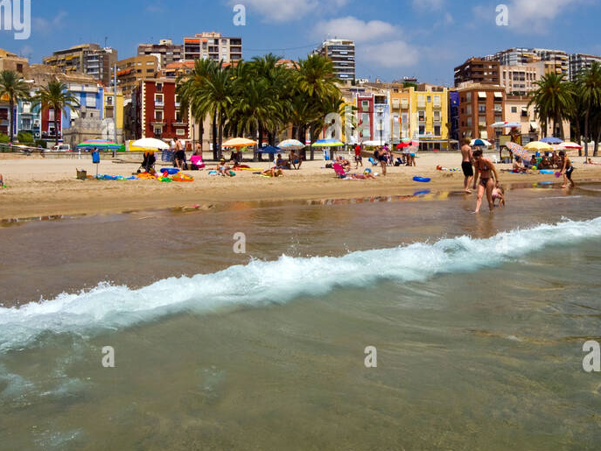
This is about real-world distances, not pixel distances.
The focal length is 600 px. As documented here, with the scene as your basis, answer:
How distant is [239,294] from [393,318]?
87.6 inches

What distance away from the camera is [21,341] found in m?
6.22

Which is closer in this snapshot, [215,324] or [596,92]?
[215,324]

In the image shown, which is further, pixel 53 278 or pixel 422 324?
pixel 53 278

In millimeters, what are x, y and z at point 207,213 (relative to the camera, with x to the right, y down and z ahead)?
(-2870, -436, 19590)

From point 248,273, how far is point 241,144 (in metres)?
31.6

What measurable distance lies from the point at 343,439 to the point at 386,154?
39060mm

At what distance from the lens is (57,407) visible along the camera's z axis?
15.4 ft

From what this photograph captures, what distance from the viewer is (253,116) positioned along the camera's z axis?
50.3 m

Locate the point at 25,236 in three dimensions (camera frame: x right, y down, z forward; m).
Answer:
(-6.00, 0.17, 14.22)

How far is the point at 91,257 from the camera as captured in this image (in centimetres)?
1107

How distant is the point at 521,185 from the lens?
3174cm

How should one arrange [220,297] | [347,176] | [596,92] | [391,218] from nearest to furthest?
[220,297] < [391,218] < [347,176] < [596,92]

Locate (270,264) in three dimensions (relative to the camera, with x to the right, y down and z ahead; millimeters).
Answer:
(-443, 605, 9807)

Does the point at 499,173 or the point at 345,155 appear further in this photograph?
the point at 345,155

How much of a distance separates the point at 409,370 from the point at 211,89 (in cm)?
4782

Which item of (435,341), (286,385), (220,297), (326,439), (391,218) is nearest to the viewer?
(326,439)

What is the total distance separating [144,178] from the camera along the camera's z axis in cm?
3117

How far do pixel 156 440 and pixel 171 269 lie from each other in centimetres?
582

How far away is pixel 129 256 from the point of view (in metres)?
11.2

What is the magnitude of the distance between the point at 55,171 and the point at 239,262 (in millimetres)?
32225

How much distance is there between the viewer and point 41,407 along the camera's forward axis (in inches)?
185

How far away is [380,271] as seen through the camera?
30.1 ft
